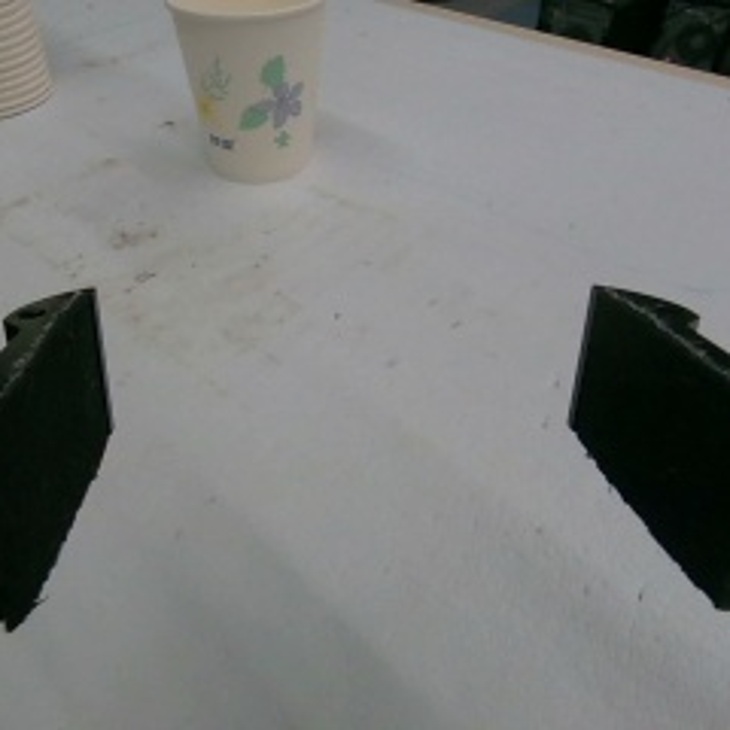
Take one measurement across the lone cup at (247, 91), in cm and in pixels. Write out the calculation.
Physical size ≈ 5.7 cm
Edge pixels: (193, 91), (317, 91)
Size in the image = 317 − 193 = 124 px
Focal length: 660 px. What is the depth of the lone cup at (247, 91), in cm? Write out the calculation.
Distance = focal length × physical size / size in the image = 660 × 5.7 / 124 = 30.3 cm
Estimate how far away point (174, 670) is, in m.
0.16
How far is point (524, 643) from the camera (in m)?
0.16
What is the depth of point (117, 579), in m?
0.18
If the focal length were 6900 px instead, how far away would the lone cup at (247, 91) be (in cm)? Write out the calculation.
Distance = focal length × physical size / size in the image = 6900 × 5.7 / 124 = 317.2 cm
